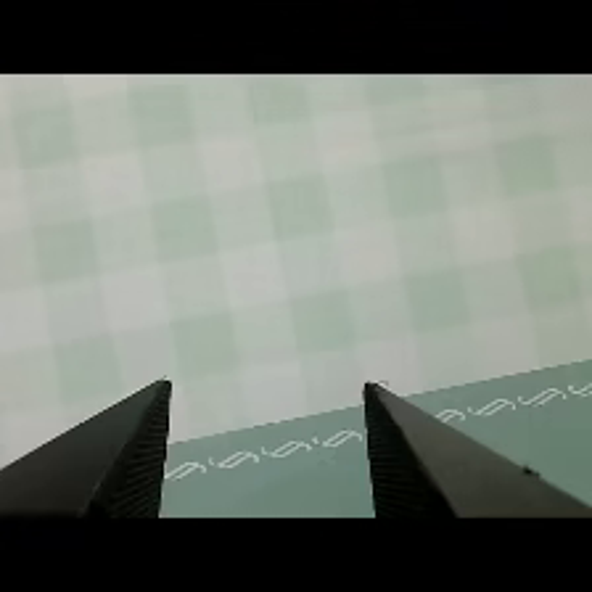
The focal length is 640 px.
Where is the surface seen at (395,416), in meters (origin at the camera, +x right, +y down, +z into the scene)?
(0.019, 0.017, 0.099)

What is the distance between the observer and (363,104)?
0.428 meters

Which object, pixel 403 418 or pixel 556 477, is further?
pixel 556 477

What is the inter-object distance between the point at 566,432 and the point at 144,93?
360mm

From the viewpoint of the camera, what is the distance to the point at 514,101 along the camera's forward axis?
431mm

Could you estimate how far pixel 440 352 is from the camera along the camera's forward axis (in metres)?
0.422

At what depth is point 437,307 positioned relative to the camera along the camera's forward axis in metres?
0.424

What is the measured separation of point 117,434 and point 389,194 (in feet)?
1.195

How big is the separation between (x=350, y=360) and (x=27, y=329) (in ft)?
0.698

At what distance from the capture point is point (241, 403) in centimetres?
41.7

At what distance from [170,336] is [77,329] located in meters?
0.061

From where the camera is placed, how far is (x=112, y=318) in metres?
0.418

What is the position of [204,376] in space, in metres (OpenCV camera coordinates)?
(-0.047, 0.046, 0.418)

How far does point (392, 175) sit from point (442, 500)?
1.228 ft

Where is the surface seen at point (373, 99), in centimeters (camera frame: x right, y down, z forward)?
(6.6, -14.0, 42.8)

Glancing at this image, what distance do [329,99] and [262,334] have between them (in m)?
0.165

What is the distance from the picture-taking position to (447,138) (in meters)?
0.429

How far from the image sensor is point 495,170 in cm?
42.9

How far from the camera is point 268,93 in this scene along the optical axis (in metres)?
0.426

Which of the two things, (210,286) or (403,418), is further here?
(210,286)

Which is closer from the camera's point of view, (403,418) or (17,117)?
(403,418)
